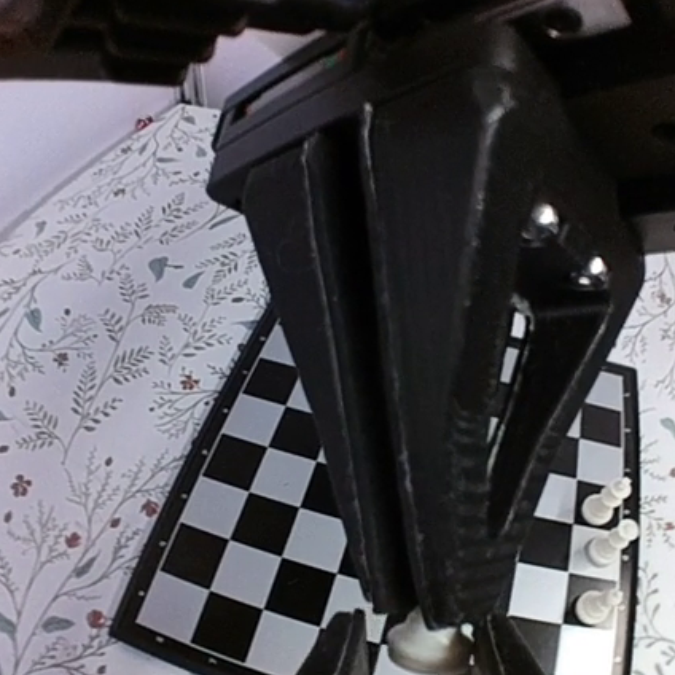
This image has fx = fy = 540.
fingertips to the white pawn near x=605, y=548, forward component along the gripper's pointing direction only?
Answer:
about 0.155 m
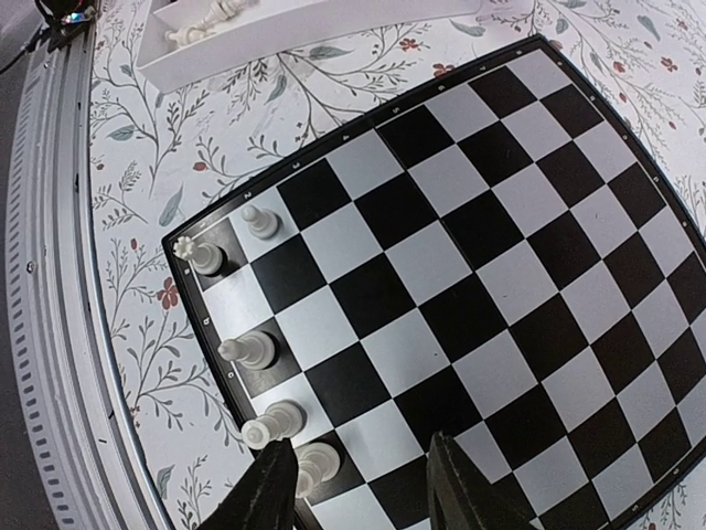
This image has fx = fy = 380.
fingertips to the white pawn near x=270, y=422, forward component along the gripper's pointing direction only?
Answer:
about 0.040 m
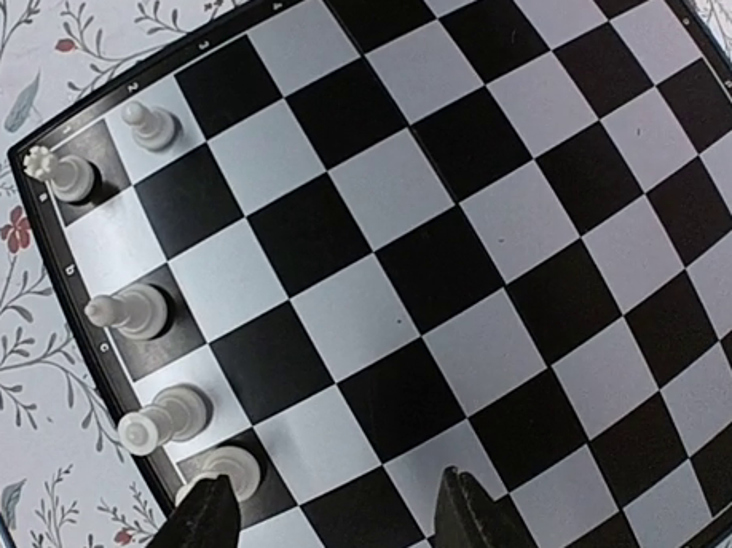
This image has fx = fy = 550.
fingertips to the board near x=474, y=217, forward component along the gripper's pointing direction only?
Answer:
about 0.098 m
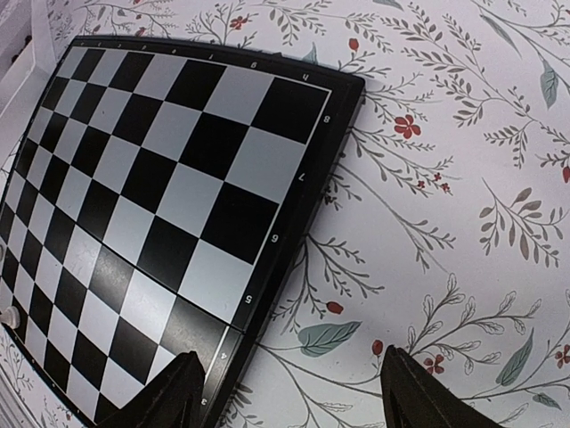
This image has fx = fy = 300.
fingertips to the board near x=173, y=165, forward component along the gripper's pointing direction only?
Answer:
about 0.093 m
